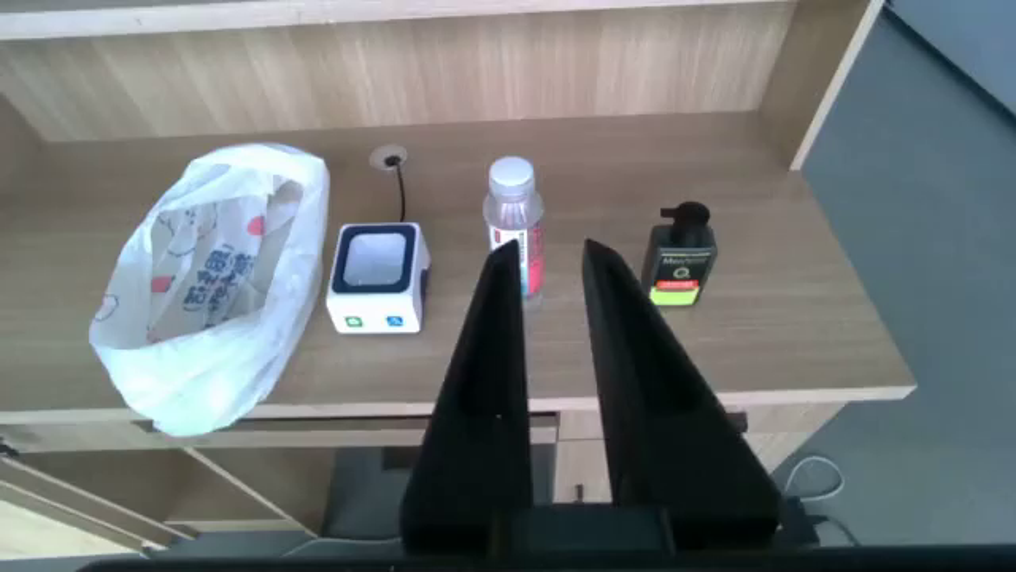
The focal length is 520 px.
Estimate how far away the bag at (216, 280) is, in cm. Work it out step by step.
Physical size ≈ 33.8 cm
Opposite edges: (152, 418), (279, 147)
Apparent size = √((279 − 152)² + (418 − 147)²) = 299 px
Distance from the camera = focal length × physical size / apparent size = 520 × 33.8 / 299 = 58.8 cm
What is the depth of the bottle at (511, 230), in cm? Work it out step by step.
Physical size ≈ 4.7 cm
Opposite edges: (490, 231), (541, 229)
Apparent size = √((541 − 490)² + (231 − 229)²) = 51 px
Distance from the camera = focal length × physical size / apparent size = 520 × 4.7 / 51 = 47.9 cm
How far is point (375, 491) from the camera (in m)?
1.178
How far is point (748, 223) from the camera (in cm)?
67.1
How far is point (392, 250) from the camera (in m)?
0.585
